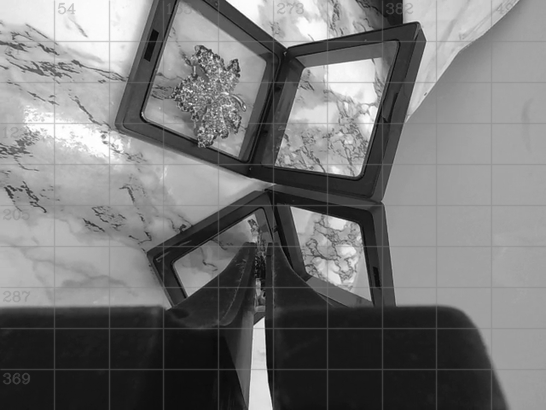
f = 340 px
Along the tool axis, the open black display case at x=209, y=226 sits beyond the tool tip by 2 centimeters.
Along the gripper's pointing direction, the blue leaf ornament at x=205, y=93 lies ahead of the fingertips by 5 centimeters.
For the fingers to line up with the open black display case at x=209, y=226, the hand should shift 3 centimeters left.
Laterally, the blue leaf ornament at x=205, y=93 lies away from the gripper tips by 2 centimeters left.
